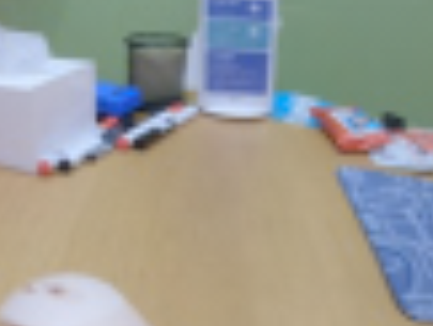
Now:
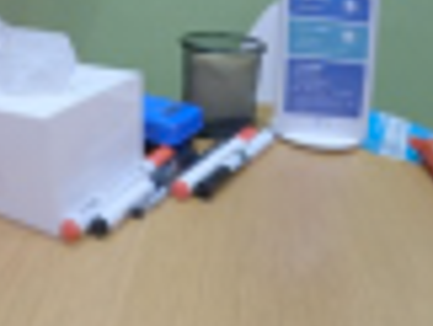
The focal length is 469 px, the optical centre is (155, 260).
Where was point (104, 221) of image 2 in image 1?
[68, 162]
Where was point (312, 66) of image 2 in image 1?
[227, 56]
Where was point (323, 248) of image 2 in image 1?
[225, 178]
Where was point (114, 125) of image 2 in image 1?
[76, 99]
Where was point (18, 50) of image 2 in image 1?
[9, 46]
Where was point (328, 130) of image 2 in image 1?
[241, 104]
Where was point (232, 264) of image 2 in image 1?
[157, 186]
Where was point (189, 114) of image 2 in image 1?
[131, 94]
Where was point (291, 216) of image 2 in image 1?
[204, 160]
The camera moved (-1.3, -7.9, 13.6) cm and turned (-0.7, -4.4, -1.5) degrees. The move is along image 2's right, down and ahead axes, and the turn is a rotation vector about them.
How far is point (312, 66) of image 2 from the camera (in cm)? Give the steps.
Same point in image 1: (227, 56)
Lens distortion: too large to triangulate
Depth by eye ≈ 42.2 cm
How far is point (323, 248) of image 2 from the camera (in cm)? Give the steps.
Same point in image 1: (225, 178)
Lens distortion: too large to triangulate
Depth by eye ≈ 32.9 cm
